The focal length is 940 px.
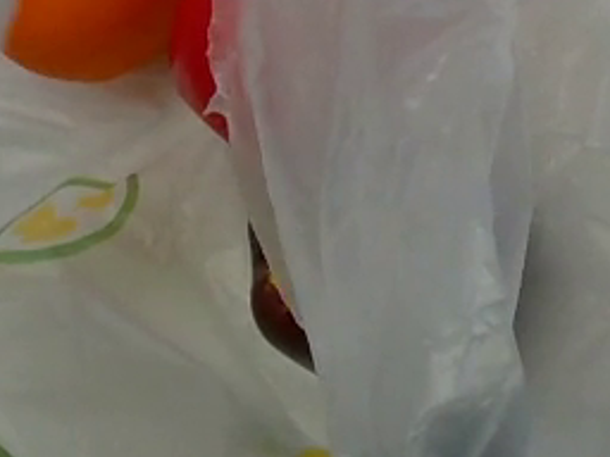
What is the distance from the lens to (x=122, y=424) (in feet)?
0.995

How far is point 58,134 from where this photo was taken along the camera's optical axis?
1.135ft

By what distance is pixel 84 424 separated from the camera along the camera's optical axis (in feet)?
1.014

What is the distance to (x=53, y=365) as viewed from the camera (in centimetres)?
31.7

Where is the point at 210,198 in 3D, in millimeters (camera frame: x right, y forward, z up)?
(-30, 313, 9)

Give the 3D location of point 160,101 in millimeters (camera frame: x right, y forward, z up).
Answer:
(-49, 337, 44)

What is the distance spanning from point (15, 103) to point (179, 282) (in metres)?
0.097

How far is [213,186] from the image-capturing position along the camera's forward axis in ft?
1.031

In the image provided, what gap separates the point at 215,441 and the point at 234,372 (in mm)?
22

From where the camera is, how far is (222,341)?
0.294 metres

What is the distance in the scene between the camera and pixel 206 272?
303mm

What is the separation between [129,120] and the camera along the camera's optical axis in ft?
1.112

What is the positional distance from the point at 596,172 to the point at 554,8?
0.056 m

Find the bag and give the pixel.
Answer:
(420, 336)
